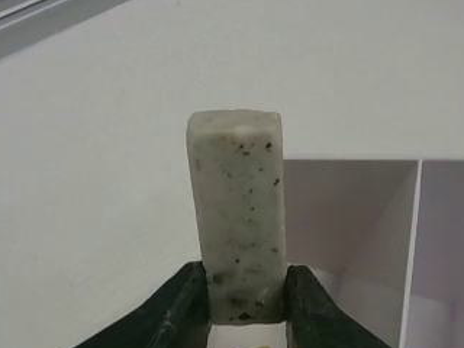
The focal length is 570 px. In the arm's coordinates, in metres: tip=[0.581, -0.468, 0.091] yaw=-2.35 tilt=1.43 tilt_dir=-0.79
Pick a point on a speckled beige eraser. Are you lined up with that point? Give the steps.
Speckled beige eraser: at (232, 147)
Going straight down, the gripper lands at: (245, 275)
Gap right in the image ≈ -0.007 m
Gap up in the image ≈ 0.009 m
Image right, in the arm's axes = (cos(yaw), sin(yaw)) = (cos(-2.35), sin(-2.35)) = (-0.703, -0.711)
Image up, in the arm's axes = (-sin(yaw), cos(yaw)) = (0.711, -0.703)
Move = gap right × image right + gap up × image up = -0.007 × (-0.703, -0.711) + 0.009 × (0.711, -0.703) = (0.011, -0.001) m
Goal = tip + move = (0.581, -0.468) + (0.011, -0.001) = (0.592, -0.469) m
Distance to move = √(0.011² + (-0.001)²) = 0.011 m
Lined up (within 0.02 m)? 0.011 < 0.02, so yes
